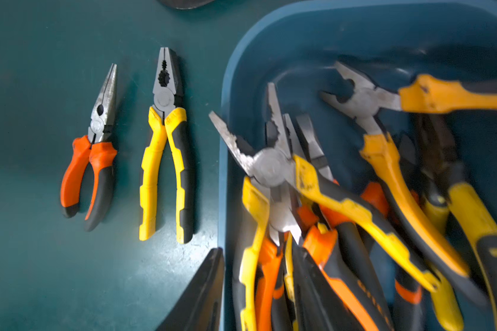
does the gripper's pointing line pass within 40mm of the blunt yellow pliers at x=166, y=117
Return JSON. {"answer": false}
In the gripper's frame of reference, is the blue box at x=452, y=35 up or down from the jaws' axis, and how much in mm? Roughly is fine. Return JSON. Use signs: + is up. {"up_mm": 91}
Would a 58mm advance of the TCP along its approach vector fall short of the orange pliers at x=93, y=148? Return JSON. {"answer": true}
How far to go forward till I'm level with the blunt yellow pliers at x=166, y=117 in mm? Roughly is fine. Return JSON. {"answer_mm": 118}
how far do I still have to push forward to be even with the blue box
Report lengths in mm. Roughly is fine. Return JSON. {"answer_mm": 80}
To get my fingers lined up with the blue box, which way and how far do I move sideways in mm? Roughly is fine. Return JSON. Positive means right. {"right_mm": 119}
